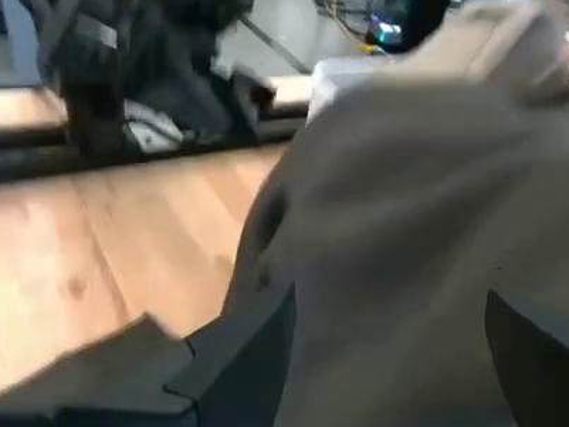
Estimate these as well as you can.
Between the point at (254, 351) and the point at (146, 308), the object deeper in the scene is the point at (146, 308).
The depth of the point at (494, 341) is 95 mm.
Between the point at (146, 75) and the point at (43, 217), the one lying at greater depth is the point at (43, 217).
